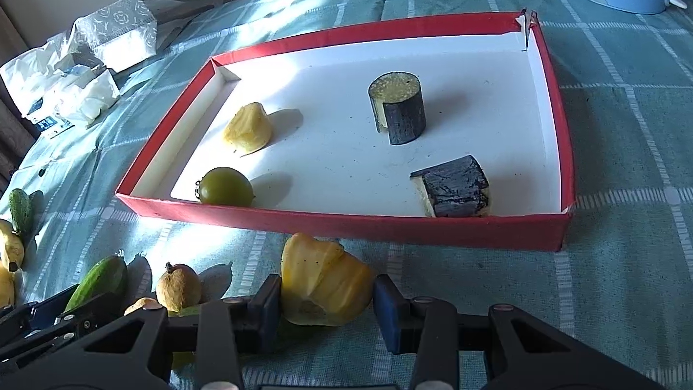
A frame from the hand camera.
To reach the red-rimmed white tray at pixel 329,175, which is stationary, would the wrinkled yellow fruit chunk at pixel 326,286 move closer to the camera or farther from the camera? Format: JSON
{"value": "farther"}
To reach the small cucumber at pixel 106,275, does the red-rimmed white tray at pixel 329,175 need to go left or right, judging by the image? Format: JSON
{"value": "left"}
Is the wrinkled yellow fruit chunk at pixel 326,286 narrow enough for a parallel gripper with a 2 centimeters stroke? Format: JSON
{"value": false}
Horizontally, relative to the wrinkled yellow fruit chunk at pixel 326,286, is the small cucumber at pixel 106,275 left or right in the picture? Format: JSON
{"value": "left"}
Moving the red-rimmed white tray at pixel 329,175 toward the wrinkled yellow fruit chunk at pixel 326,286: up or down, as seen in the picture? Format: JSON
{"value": "down"}
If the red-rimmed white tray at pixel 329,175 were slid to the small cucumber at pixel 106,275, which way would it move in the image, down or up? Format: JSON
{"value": "down"}
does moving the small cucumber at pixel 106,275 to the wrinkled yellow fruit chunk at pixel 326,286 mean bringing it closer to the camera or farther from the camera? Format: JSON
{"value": "closer"}
